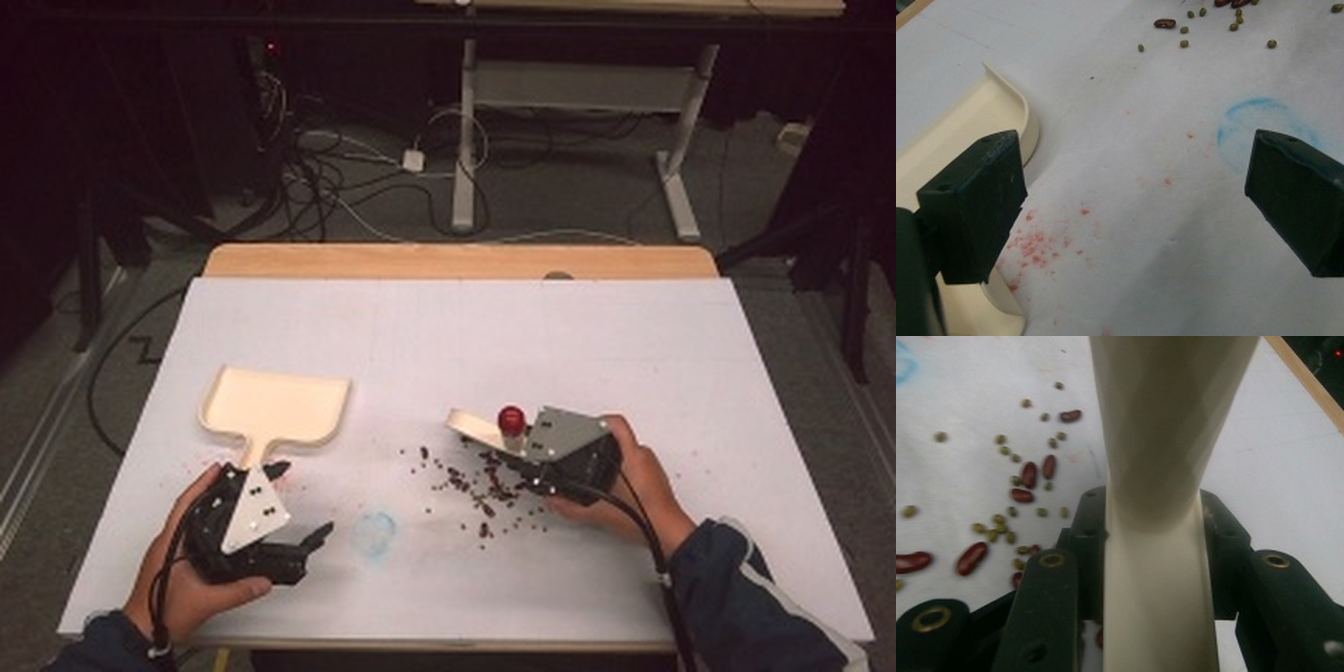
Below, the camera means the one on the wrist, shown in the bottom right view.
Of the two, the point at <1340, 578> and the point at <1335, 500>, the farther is the point at <1335, 500>.
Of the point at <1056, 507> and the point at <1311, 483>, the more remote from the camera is the point at <1311, 483>.
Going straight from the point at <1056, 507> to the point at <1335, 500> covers 234mm.
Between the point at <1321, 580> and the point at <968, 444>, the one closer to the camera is the point at <968, 444>.
